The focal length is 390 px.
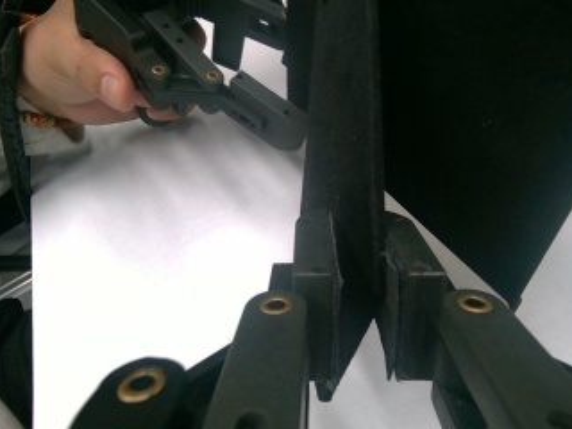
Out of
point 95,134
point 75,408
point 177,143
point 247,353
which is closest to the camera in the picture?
point 247,353

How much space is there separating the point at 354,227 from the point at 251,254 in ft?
0.362

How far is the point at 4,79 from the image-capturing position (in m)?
0.233

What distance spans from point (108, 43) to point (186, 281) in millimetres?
119

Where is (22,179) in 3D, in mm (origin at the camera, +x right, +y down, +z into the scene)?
(-181, -24, 282)

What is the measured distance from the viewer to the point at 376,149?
0.275ft

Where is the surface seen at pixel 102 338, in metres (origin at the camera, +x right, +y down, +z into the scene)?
(-0.086, 0.059, 0.191)

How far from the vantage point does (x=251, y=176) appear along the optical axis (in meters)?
0.232

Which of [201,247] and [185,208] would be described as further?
[185,208]

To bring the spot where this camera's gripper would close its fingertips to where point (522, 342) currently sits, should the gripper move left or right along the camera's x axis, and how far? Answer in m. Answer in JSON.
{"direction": "right", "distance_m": 0.017}

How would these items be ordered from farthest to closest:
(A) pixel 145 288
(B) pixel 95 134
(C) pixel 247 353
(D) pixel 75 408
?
(B) pixel 95 134 > (A) pixel 145 288 > (D) pixel 75 408 > (C) pixel 247 353

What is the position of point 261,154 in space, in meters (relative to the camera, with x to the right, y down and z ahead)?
(-0.014, -0.037, 0.242)

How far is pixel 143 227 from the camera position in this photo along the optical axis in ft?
0.765

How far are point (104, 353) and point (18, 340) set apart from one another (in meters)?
0.198

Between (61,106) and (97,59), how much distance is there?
0.246ft

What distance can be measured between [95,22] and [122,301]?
0.134 m

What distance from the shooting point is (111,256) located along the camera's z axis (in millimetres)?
227

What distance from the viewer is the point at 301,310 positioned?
2.59 inches

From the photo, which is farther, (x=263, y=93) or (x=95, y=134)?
(x=95, y=134)

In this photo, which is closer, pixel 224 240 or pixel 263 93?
pixel 263 93

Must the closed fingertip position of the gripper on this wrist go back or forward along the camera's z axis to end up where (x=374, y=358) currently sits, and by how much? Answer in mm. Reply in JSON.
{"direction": "forward", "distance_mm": 32}

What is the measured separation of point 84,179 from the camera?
287 millimetres

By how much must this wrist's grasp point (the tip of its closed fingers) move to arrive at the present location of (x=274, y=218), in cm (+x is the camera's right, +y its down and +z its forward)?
(-2.4, -0.4, 9.4)

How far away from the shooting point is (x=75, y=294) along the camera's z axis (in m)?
0.217

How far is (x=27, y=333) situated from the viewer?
33.6 cm

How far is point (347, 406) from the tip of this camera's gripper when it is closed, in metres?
0.066

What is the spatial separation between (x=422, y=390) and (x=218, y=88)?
14.9 centimetres
